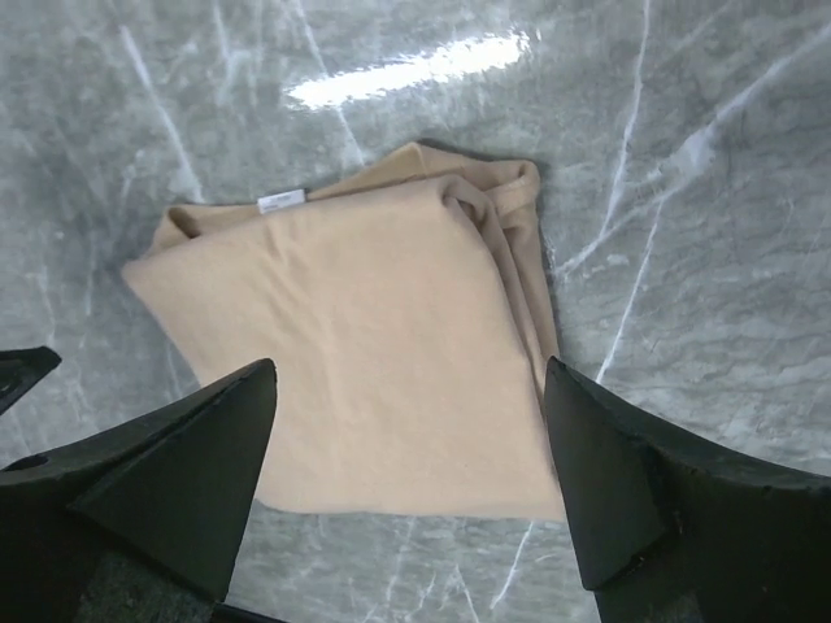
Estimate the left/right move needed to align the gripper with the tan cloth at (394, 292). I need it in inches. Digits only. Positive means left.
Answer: 0.4
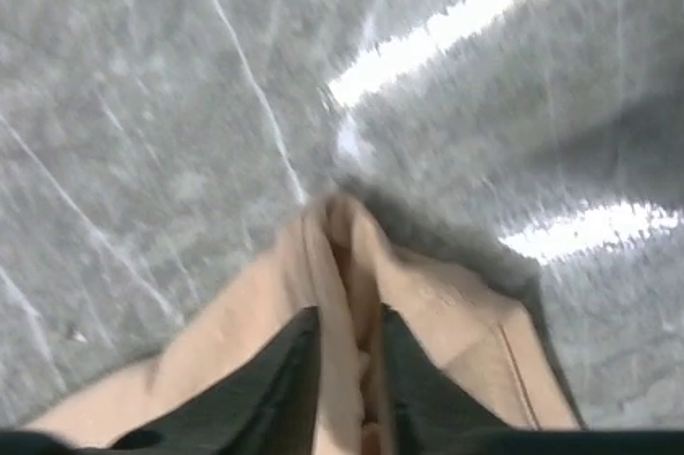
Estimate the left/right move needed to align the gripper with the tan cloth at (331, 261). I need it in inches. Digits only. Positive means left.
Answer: 0.3
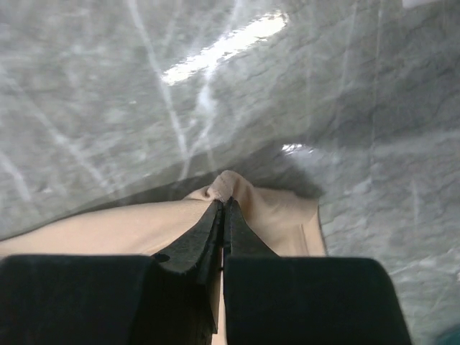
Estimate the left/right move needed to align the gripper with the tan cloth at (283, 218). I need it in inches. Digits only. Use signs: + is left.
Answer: -1.5
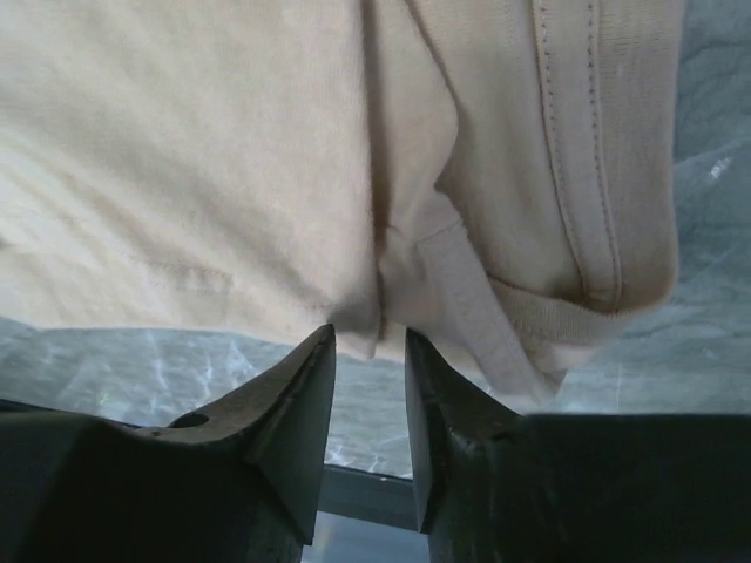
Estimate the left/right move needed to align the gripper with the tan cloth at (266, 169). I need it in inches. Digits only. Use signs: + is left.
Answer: 1.1
